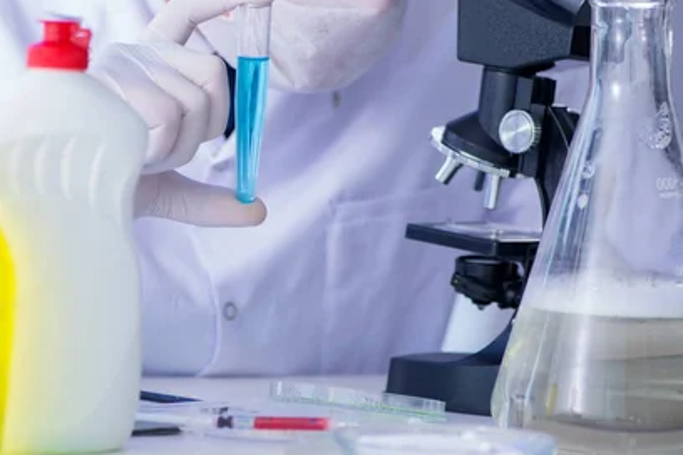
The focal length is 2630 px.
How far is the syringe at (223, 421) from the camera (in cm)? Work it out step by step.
Edge pixels: (138, 419), (331, 425)
Physical span: about 11.6 cm
Apparent span = sqrt((331 - 138)^2 + (425 - 419)^2) = 193 px
Distance from the camera = focal length * physical span / apparent span = 2630 * 11.6 / 193 = 158.1 cm
